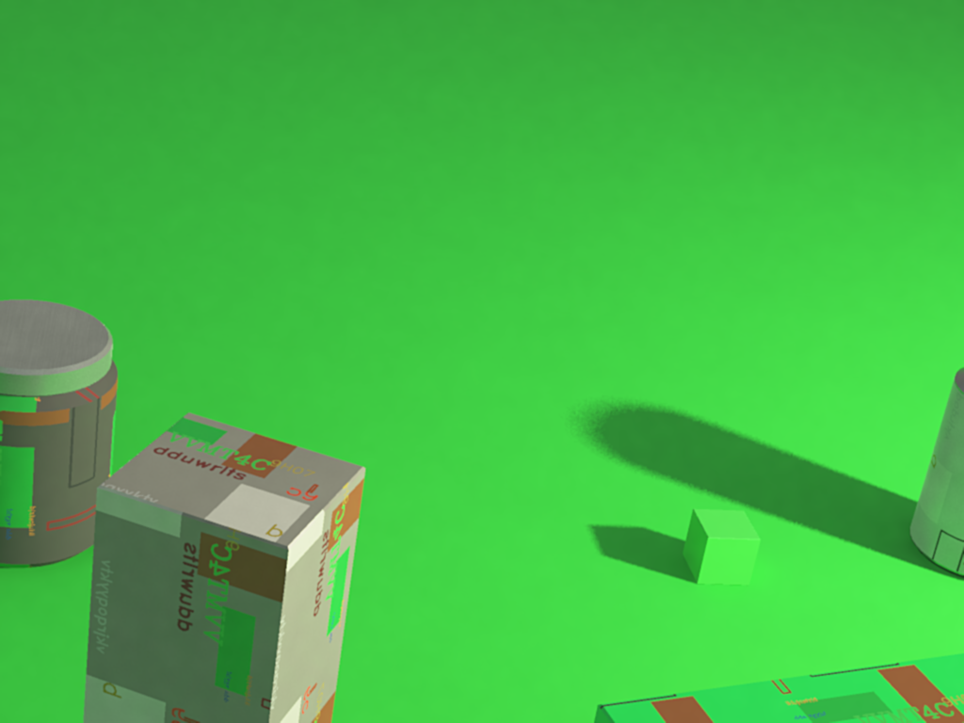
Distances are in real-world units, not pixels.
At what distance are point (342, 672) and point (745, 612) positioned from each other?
0.756 feet

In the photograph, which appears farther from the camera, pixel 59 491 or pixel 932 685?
pixel 59 491

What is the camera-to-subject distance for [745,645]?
3.011 feet

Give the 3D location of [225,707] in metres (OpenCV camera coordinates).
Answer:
(-0.087, 0.118, 0.603)

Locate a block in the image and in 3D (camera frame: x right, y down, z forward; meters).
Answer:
(721, 547), at (0.129, 0.100, 0.956)

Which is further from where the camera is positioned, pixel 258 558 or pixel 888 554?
pixel 888 554

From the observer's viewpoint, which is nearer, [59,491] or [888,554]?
[59,491]

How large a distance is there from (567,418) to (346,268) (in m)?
0.24

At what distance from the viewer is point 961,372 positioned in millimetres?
1001

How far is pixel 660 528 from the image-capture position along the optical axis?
39.86 inches

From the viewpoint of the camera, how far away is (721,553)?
0.96 m

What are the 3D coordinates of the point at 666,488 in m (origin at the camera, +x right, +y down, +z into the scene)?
(0.110, 0.076, 1.057)

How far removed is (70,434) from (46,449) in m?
0.01

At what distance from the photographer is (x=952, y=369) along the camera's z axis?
50.29 inches

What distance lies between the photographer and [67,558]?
0.89m

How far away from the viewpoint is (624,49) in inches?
75.92

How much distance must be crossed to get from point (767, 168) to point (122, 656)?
1.13 m

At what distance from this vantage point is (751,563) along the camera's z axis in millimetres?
964
